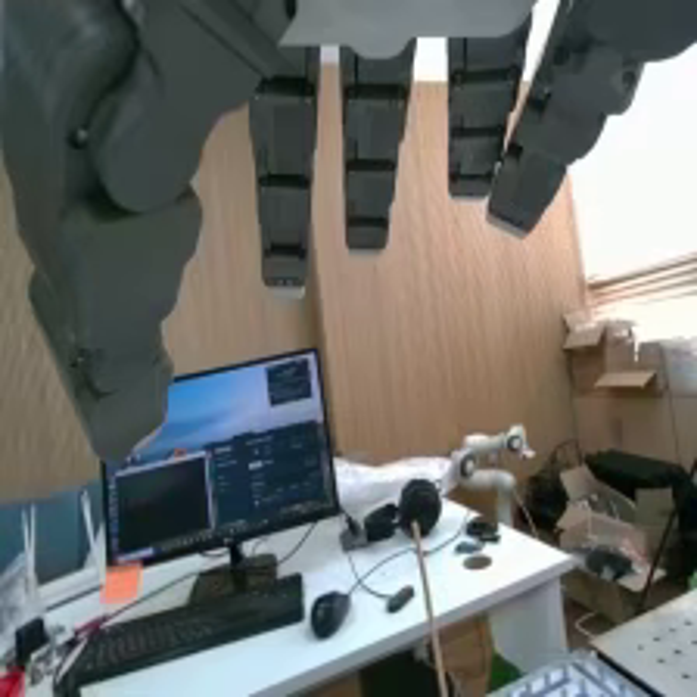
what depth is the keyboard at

I'd say 32.3 inches.

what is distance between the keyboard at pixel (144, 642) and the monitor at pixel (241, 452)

About 13.9 inches, straight-line.

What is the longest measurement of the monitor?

It's about 21.0 inches long.

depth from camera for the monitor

Maybe 41.3 inches.

